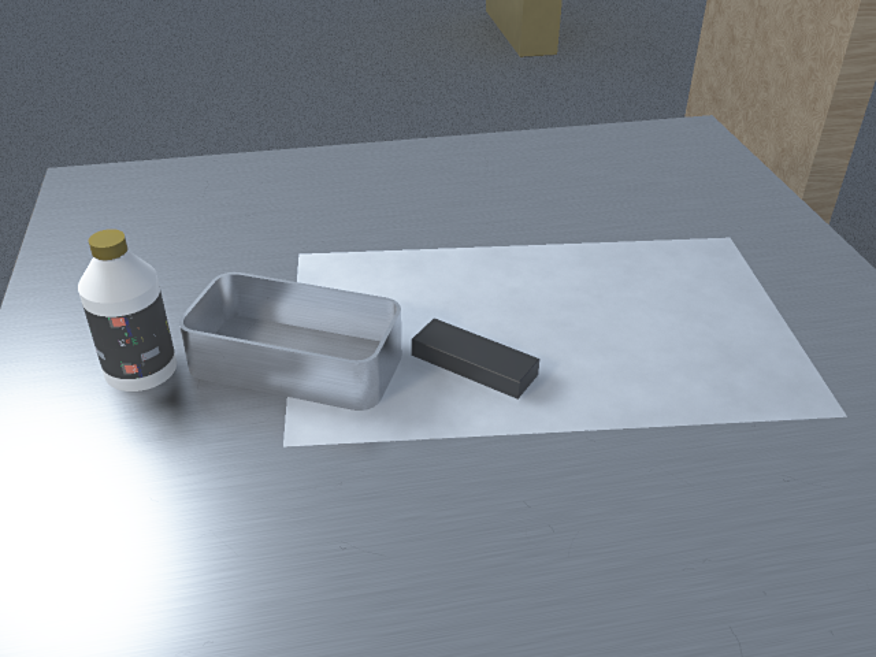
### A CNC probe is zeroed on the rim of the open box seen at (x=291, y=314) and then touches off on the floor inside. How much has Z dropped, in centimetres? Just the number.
5.2

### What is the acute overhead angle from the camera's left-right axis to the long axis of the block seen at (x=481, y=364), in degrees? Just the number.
32

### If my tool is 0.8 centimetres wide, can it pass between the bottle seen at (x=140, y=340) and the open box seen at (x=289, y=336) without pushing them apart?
yep

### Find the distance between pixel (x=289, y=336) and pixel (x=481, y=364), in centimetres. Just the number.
20.0

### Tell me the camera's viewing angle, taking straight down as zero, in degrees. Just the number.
52

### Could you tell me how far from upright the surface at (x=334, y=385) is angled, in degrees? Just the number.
0

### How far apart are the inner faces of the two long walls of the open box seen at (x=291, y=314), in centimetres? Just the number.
9.4

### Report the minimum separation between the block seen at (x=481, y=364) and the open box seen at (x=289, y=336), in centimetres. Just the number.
0.9

